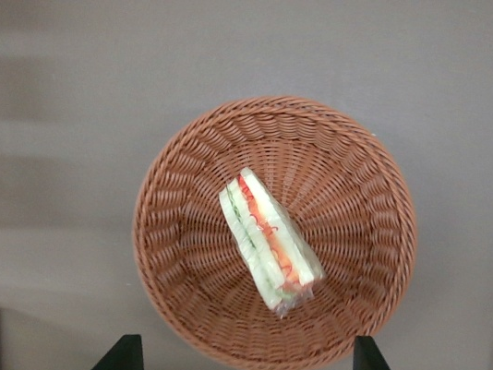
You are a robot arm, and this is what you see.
Operator: The sandwich: how far in front of the fingers, along the direction the hand points?
Robot: 16.5 cm
Operator: how far till the fingertips are even with the basket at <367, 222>
Robot: 24.8 cm
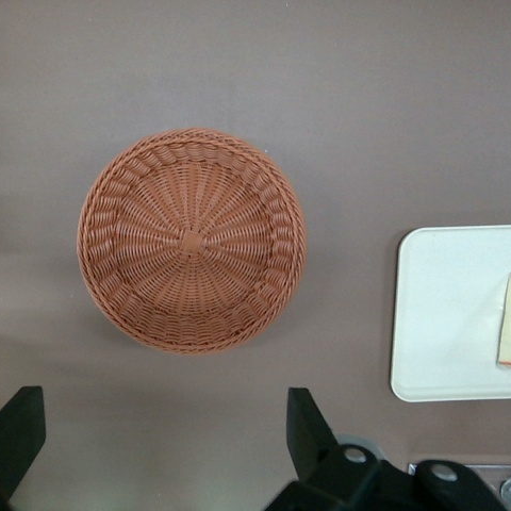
Operator: The basket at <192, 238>: how far in front of the fingers, along the direction the hand points?
Robot: 41.7 cm
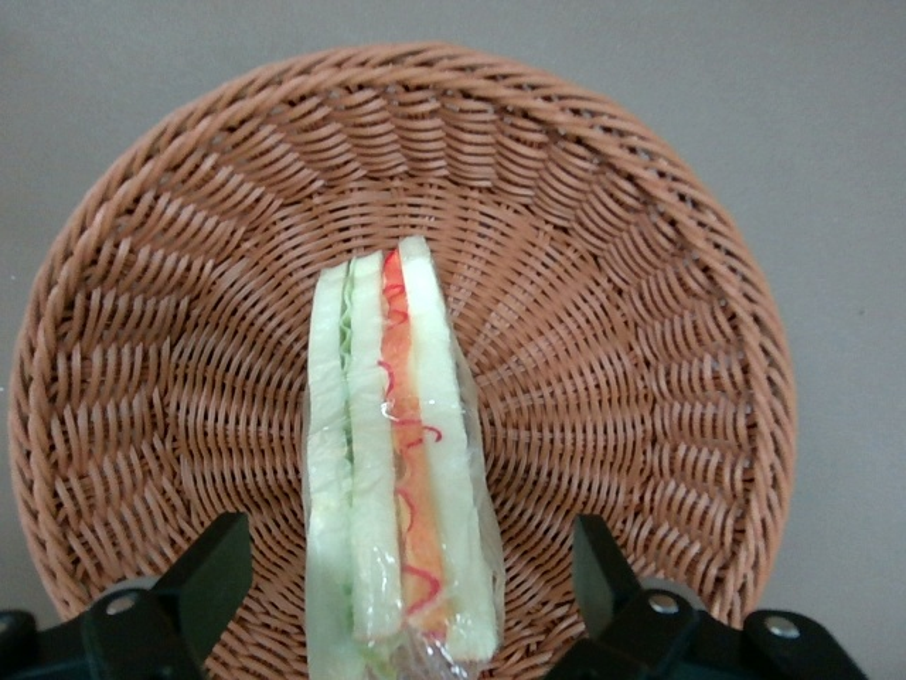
Operator: The basket at <637, 327>: how far in front of the fingers, along the direction the hand points?
Robot: 8.8 cm
